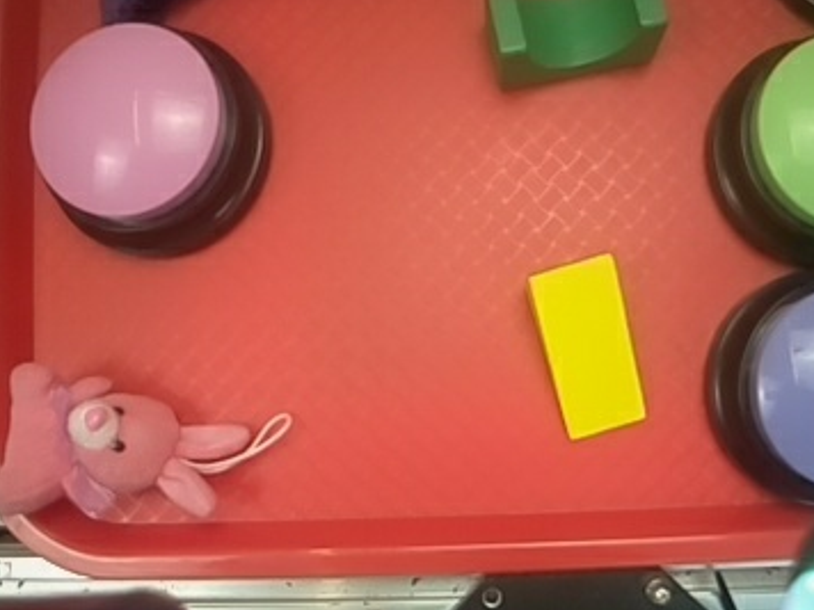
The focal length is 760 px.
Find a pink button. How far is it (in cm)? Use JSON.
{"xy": [129, 106], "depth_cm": 25.8}
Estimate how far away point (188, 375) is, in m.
0.286
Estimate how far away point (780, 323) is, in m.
0.258
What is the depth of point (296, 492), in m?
0.285
